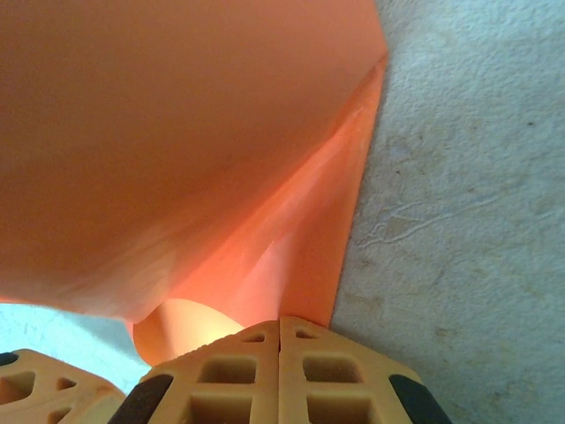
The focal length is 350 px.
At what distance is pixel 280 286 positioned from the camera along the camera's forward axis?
0.091 meters

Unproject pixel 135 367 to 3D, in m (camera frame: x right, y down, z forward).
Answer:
(-0.068, 0.073, 0.161)

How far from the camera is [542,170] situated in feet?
0.171

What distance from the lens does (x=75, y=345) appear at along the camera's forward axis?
206 mm

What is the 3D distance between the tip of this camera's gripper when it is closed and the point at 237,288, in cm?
1.9

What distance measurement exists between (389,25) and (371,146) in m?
0.021

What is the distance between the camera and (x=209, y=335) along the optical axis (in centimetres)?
11.9

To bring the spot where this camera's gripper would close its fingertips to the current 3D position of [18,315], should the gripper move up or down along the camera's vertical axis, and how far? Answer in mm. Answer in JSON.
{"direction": "down", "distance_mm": 49}

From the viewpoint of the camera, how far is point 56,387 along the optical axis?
109mm

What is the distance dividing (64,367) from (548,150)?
0.474 ft

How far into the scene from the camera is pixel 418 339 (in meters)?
0.072

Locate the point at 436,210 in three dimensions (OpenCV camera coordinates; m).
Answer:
(0.028, 0.000, 0.063)

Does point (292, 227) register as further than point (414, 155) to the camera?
Yes

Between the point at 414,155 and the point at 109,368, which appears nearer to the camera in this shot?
the point at 414,155

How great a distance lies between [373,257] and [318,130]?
1.13 inches

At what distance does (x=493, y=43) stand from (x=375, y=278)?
0.047m

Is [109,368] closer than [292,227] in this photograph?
No

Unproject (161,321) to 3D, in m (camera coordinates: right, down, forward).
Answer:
(-0.045, 0.042, 0.131)

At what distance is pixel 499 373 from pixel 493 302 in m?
0.014

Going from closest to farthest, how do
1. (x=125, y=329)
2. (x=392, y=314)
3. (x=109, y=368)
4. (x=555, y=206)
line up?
(x=555, y=206) < (x=392, y=314) < (x=125, y=329) < (x=109, y=368)

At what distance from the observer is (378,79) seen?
62 mm

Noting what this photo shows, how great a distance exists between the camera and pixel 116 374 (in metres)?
0.179

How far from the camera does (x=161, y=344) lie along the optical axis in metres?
0.136

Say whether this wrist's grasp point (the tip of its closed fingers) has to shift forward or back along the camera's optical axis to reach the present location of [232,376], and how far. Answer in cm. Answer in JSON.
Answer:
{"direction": "back", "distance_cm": 2.0}

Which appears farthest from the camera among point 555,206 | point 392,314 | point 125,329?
point 125,329

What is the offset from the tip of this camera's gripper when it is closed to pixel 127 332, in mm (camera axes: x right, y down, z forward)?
(-70, 22, 63)
